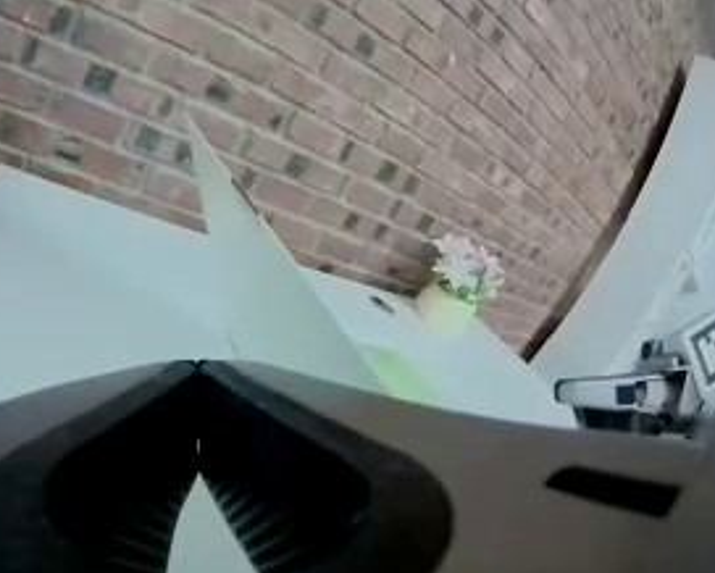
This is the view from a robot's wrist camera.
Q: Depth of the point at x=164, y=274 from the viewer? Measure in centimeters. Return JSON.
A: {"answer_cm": 47.8}
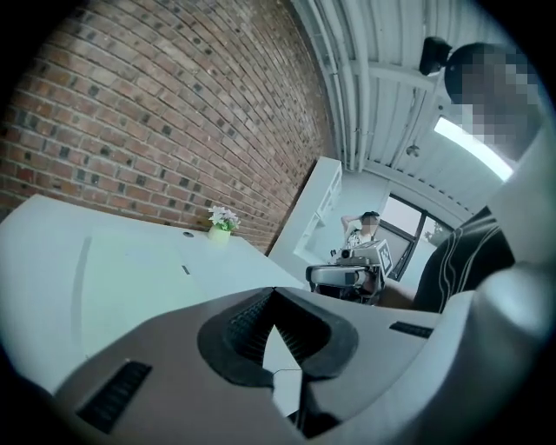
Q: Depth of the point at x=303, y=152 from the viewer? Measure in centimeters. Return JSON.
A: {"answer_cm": 125.4}
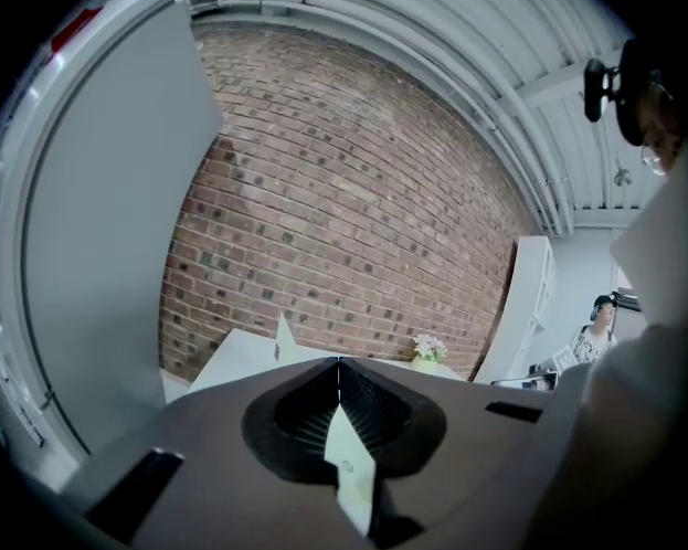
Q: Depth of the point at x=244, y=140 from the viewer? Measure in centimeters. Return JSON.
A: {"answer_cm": 51.1}
